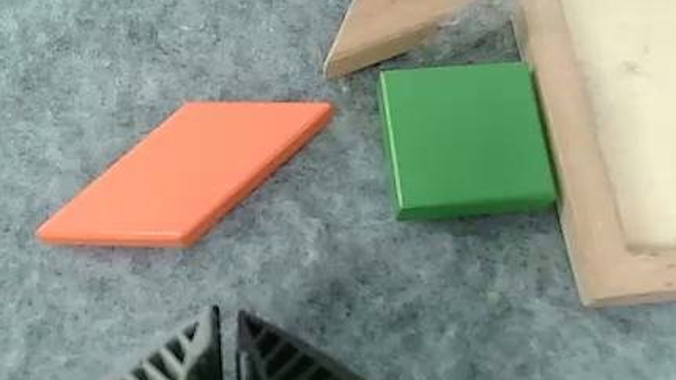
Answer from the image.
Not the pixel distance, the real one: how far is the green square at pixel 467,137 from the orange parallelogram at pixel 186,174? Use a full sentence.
The Euclidean distance from the green square at pixel 467,137 to the orange parallelogram at pixel 186,174 measures 2.4 inches.
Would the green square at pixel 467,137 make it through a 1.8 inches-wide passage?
Yep
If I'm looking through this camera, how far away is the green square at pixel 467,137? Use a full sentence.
The estimated depth of the green square at pixel 467,137 from the camera is 6.1 inches.
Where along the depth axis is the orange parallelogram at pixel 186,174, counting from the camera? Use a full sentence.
The orange parallelogram at pixel 186,174 sits 6.2 inches from the camera.
